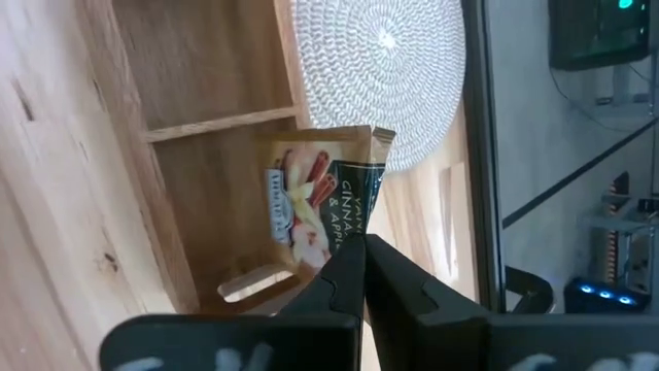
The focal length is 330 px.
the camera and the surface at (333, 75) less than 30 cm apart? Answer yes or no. yes
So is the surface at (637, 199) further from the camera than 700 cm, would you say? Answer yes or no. no
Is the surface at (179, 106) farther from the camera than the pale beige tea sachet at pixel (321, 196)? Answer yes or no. yes
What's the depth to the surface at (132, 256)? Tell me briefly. Estimated at 16.8 cm.
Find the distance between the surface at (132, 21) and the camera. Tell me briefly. It's about 15.3 cm away.
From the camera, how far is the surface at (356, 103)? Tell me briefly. Around 23.1 cm.
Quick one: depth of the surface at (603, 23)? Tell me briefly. Approximately 207.8 cm.
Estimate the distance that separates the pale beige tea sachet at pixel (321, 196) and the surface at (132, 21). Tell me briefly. They're about 12.3 cm apart.
